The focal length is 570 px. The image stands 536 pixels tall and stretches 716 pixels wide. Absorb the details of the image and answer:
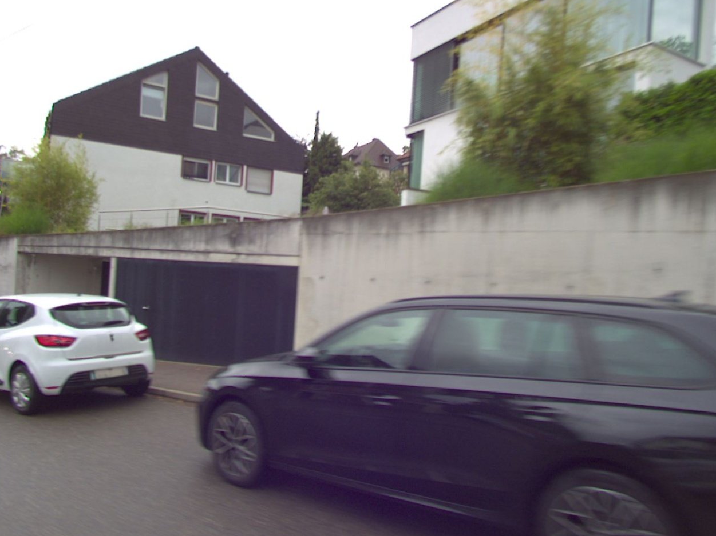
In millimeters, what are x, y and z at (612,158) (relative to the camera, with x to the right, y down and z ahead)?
(4143, -1741, 9654)

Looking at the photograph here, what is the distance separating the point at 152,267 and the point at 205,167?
17079 millimetres

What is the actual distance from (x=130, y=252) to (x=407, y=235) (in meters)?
7.12

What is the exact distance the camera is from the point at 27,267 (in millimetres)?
15705

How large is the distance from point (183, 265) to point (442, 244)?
5924mm

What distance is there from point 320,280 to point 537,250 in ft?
11.9

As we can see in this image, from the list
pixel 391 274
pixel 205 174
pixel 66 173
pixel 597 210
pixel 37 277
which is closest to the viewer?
pixel 597 210

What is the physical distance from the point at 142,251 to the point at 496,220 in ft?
26.4

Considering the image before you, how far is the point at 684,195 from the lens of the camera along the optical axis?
6.44 metres

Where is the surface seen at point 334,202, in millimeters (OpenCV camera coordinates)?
(-1313, -3500, 31189)

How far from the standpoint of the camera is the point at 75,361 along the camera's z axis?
6687 mm

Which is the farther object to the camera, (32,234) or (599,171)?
(32,234)

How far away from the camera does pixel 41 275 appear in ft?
52.0

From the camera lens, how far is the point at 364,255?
9.00 meters

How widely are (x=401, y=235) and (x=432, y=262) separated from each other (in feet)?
2.17

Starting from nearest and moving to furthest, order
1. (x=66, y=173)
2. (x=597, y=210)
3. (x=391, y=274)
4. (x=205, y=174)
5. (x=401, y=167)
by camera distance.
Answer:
1. (x=597, y=210)
2. (x=391, y=274)
3. (x=66, y=173)
4. (x=205, y=174)
5. (x=401, y=167)

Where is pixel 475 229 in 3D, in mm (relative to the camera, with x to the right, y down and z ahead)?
(1600, -514, 7920)

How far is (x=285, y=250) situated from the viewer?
10026mm

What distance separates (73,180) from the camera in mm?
18607

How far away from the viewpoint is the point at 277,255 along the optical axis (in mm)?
10125

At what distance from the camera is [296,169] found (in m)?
30.1

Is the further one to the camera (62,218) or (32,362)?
(62,218)

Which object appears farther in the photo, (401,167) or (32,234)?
(401,167)
